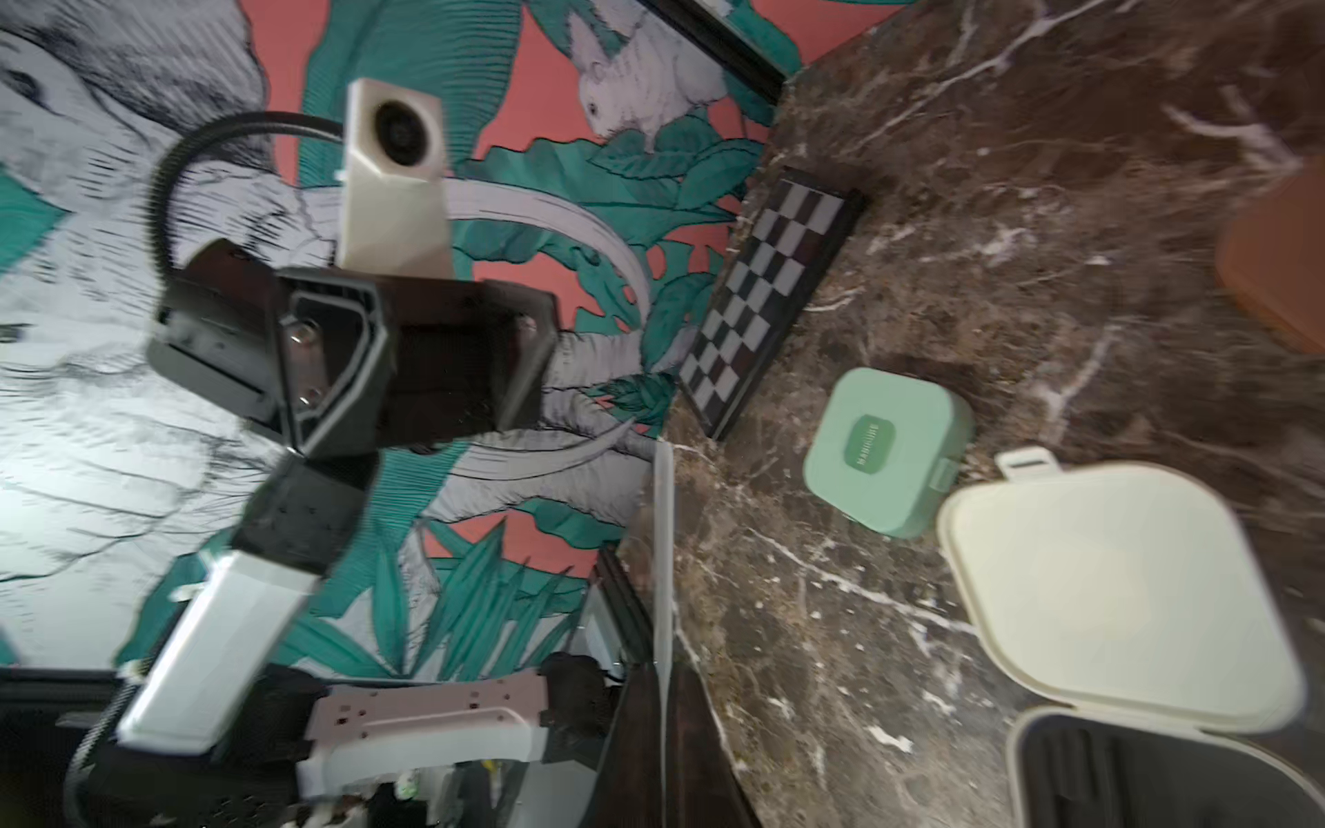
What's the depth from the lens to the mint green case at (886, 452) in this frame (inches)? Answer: The camera is 13.4 in from the mint green case at (886, 452).
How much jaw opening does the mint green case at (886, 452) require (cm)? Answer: roughly 10.8 cm
